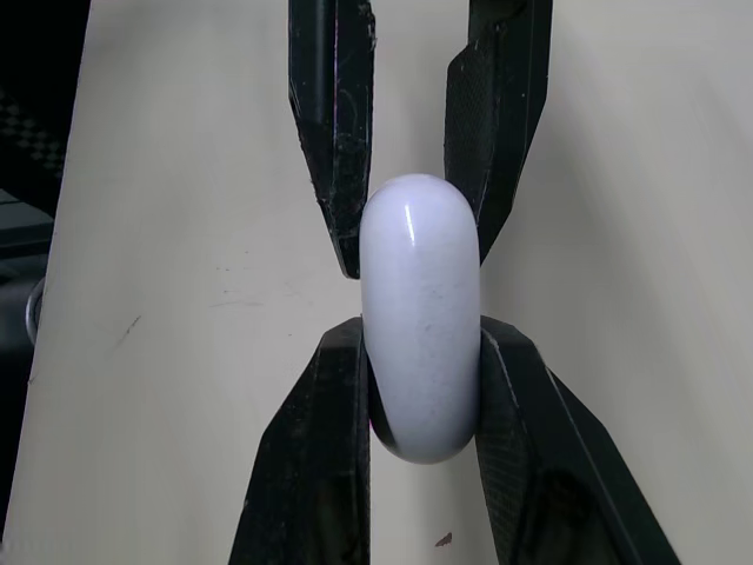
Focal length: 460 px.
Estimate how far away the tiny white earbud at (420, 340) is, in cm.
7.5
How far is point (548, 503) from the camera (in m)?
0.06
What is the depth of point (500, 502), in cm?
6.8
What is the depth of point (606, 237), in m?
0.20
